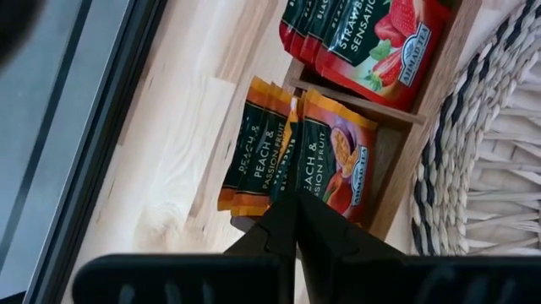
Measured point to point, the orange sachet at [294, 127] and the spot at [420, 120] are 6 centimetres apart.
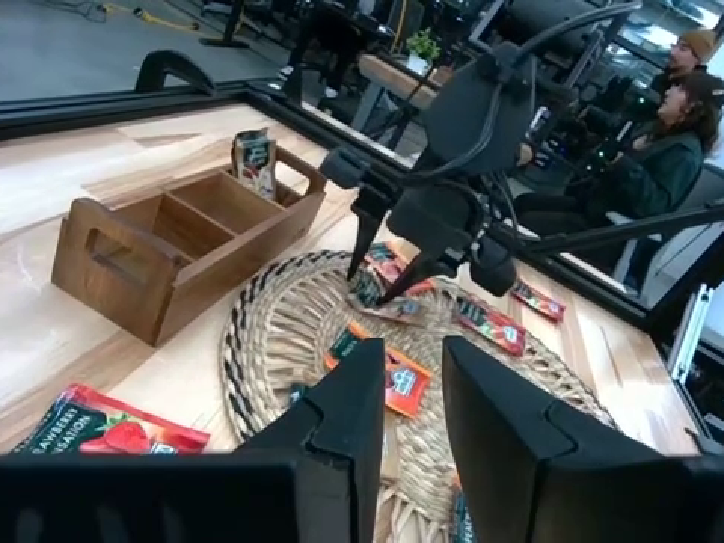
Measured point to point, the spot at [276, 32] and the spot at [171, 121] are 415 centimetres apart.
